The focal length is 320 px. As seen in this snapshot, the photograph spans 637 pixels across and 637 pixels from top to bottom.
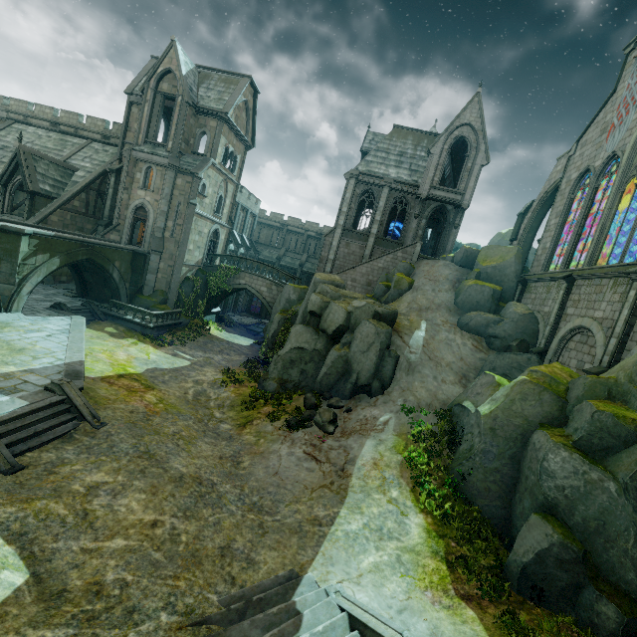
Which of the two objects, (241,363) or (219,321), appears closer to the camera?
(241,363)

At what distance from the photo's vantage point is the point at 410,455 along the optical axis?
42.1 feet

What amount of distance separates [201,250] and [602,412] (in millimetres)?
29881

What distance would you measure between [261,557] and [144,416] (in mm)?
7858

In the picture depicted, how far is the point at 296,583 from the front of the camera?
7.84m

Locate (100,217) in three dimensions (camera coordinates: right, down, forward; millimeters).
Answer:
(-20760, -9600, 30266)

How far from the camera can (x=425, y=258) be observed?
2803 cm

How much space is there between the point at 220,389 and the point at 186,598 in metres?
12.6

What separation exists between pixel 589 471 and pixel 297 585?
8217 mm

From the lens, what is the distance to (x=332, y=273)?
1261 inches

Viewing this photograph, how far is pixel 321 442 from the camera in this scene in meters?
14.0

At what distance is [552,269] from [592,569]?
62.2 ft

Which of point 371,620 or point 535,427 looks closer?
point 371,620

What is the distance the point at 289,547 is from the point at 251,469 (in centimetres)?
387

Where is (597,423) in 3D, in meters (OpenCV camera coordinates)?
(7.92, 2.98, 9.03)

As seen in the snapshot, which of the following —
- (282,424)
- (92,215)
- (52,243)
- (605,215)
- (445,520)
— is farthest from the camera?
(92,215)

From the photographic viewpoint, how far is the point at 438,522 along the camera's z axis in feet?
35.0

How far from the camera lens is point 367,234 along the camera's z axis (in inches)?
1235

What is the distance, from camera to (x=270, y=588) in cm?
770

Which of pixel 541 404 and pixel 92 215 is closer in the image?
pixel 541 404

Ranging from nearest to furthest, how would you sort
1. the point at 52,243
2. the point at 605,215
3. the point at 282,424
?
the point at 282,424 < the point at 605,215 < the point at 52,243

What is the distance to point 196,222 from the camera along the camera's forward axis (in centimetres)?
2802

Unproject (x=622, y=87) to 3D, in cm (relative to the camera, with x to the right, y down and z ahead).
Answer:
(1806, -1375, 1892)
